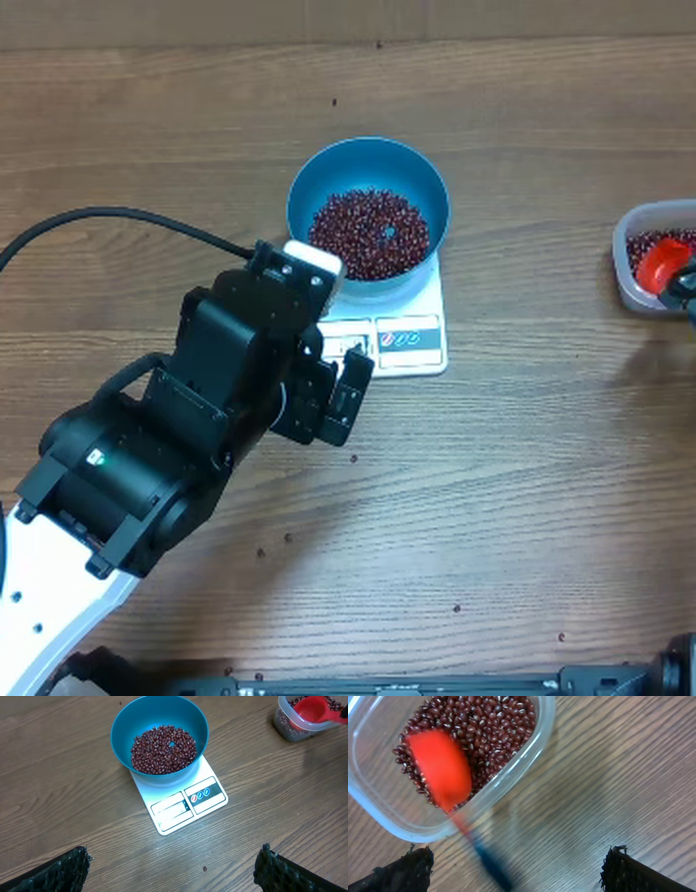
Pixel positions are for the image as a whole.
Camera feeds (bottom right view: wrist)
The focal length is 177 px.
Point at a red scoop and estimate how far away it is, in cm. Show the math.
Pixel: (437, 766)
Edge pixels: (428, 730), (459, 803)
Apparent size = √((459 - 428)² + (803 - 730)²) = 79 px
Physical size ≈ 6.8 cm
Distance = focal length · physical size / apparent size = 177 · 6.8 / 79 = 15.2 cm
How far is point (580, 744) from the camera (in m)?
0.18
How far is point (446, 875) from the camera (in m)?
0.22
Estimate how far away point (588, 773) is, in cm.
18.3
